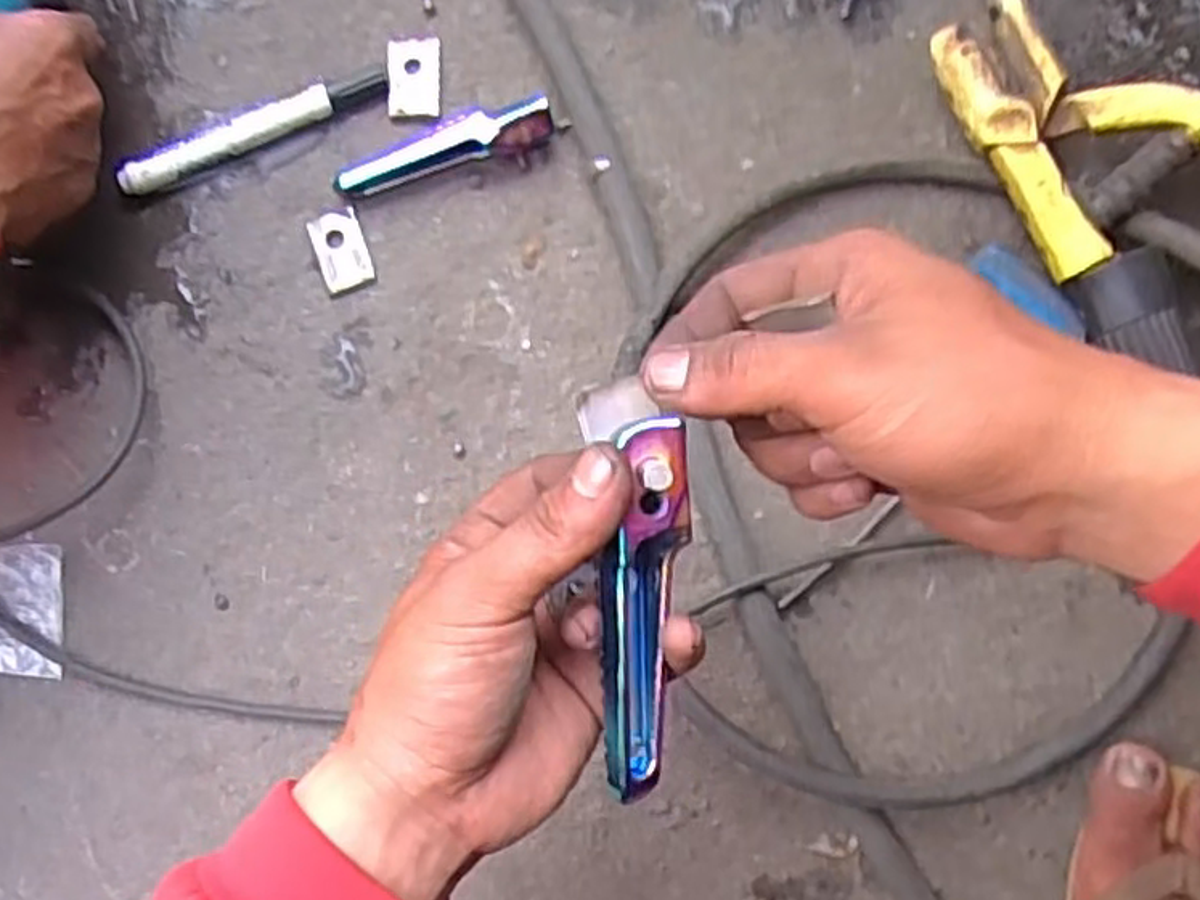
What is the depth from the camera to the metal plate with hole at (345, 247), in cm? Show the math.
Edges: (327, 212), (354, 291)
True size parallel to the image plane ≈ 4.1 cm
Apparent size = √((354 − 327)² + (291 − 212)²) = 83 px
Focal length ≈ 1010 px
Distance = focal length × true size ÷ apparent size = 1010 × 4.1 ÷ 83 = 49.9 cm
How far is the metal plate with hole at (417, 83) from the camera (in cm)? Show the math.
Edges: (413, 38), (413, 119)
True size parallel to the image plane ≈ 4.0 cm
Apparent size = 119 − 38 = 81 px
Distance = focal length × true size ÷ apparent size = 1010 × 4.0 ÷ 81 = 49.9 cm
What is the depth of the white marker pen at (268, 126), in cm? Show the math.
Edges: (117, 188), (387, 78)
True size parallel to the image plane ≈ 14.2 cm
Apparent size = √((387 − 117)² + (188 − 78)²) = 292 px
Distance = focal length × true size ÷ apparent size = 1010 × 14.2 ÷ 292 = 49.1 cm
